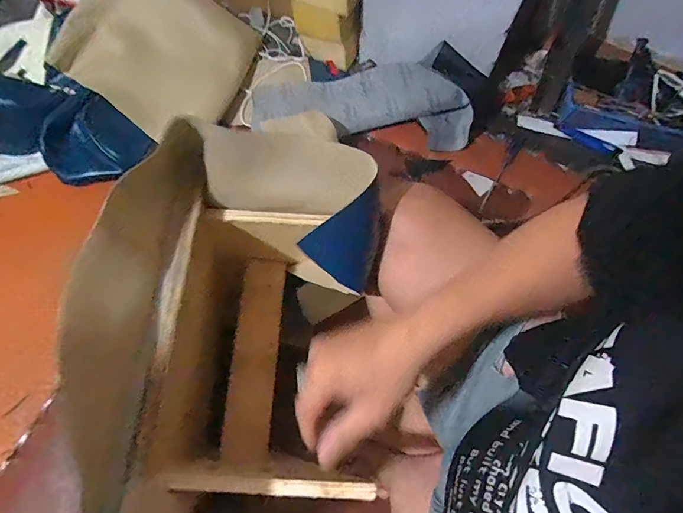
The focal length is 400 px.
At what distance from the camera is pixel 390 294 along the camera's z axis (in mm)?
482

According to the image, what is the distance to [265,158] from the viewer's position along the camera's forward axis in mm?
450

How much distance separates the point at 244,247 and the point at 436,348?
1.173 ft

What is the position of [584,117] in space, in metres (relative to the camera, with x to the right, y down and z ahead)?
(0.541, -0.309, 0.900)

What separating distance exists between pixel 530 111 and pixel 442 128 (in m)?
0.225

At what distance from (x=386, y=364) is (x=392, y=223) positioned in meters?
0.199

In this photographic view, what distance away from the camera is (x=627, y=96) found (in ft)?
2.923

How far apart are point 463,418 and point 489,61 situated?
0.740m

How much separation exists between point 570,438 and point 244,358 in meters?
0.405

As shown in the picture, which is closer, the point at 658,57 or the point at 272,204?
the point at 272,204

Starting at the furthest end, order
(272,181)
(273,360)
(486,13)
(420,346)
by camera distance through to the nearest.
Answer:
(486,13)
(273,360)
(272,181)
(420,346)

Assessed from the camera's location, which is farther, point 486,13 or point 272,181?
point 486,13

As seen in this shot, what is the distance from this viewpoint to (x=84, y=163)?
0.869 metres

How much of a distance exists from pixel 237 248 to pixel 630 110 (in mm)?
897

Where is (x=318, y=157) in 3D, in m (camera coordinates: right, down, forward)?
(-0.025, -0.109, 0.447)

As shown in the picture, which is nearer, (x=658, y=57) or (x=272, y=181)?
(x=272, y=181)

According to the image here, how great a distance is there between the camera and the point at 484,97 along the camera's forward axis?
35.77 inches

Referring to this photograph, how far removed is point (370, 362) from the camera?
1.083ft

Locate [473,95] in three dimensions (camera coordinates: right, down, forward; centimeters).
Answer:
(29.6, -36.1, 90.7)

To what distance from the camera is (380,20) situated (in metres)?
0.886

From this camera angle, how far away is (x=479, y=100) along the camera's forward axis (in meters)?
0.900

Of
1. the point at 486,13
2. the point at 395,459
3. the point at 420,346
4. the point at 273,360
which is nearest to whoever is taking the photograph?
the point at 420,346

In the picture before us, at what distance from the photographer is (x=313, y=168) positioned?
45.6 centimetres
